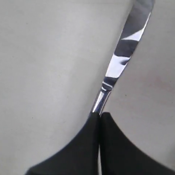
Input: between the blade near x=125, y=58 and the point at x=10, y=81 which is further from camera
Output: The point at x=10, y=81 lies farther out.
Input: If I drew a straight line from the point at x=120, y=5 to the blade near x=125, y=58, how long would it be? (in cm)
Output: approx 4.3 cm
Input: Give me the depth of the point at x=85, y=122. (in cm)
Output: Somewhere near 18.1 cm.
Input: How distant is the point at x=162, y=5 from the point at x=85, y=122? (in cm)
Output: About 12.4 cm.
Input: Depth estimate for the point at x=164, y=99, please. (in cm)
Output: The point at x=164, y=99 sits about 16.1 cm away.
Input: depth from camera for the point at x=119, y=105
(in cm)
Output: The camera is 17.0 cm from the point at x=119, y=105.
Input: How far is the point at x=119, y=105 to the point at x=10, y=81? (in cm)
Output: I get 10.8 cm.
